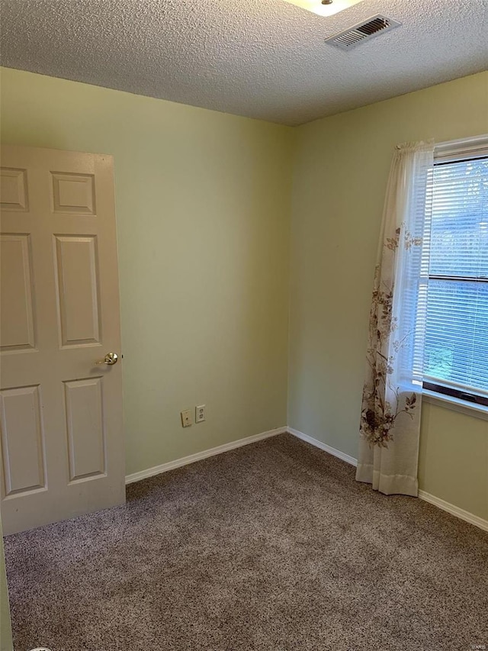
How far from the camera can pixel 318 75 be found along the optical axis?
240cm

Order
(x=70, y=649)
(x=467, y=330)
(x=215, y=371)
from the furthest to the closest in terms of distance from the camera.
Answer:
(x=215, y=371) > (x=467, y=330) > (x=70, y=649)

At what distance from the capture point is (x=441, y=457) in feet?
8.95

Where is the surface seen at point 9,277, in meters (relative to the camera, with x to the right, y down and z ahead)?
(-1.21, -0.25, 2.30)

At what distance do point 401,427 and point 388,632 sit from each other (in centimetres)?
121

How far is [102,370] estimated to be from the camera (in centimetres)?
262

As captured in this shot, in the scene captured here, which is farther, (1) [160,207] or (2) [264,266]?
(2) [264,266]

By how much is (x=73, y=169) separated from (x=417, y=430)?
8.27ft

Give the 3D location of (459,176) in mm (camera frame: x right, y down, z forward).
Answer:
(1223, -844, 2533)

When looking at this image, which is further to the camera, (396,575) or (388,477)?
(388,477)

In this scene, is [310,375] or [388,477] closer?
[388,477]

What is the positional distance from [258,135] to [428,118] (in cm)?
123

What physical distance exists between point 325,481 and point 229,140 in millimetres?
2487

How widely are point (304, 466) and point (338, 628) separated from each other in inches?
55.4

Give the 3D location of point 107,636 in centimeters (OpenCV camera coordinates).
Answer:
(-56, 128, 183)

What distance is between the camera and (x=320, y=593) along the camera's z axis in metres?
2.07

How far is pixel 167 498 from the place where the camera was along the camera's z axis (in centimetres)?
286

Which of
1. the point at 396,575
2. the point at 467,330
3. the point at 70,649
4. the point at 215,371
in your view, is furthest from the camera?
the point at 215,371

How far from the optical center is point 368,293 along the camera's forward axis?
3068 mm

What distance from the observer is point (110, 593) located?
2068mm

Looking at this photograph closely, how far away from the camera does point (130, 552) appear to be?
2348 millimetres

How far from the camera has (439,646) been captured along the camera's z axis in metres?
1.79

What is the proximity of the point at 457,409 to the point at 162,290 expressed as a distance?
2.00 m
